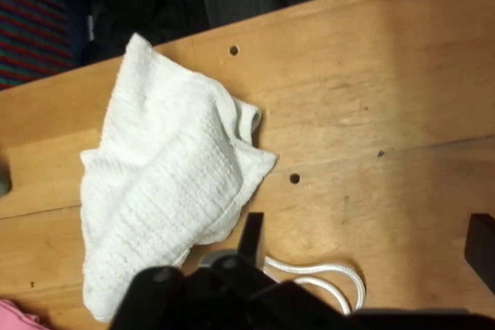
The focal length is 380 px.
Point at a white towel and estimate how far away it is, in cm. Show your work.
Position in the image: (176, 168)
Edges: (84, 302), (214, 81)
Size in the image = √((214 − 84)² + (302 − 81)²) = 256 px
True size ≈ 20.9 cm
Distance = focal length × true size / size in the image = 380 × 20.9 / 256 = 31.0 cm
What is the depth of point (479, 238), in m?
0.15
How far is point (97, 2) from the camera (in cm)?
142.7
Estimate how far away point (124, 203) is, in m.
0.29
